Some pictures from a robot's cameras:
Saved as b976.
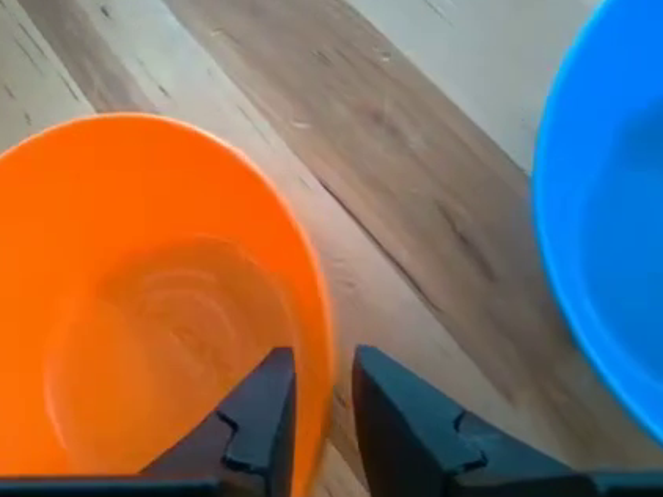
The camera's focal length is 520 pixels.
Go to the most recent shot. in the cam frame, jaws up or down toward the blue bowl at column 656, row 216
up
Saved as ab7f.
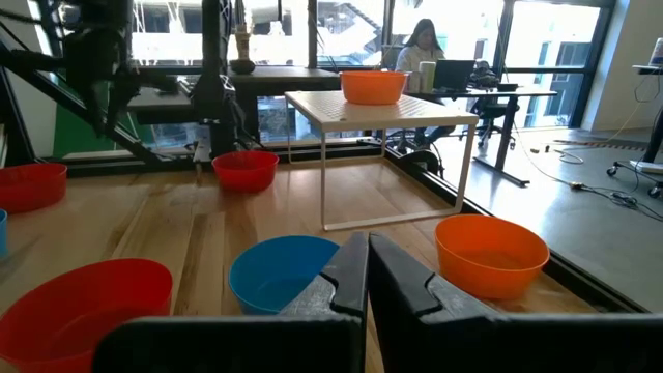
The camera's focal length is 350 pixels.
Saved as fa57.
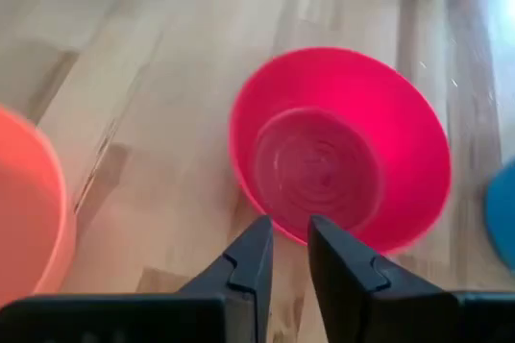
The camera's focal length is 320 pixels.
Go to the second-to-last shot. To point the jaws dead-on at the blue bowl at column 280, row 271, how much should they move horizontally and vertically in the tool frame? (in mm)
left: 75 and down: 160
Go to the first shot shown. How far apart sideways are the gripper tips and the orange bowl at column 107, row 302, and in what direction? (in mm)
left: 61
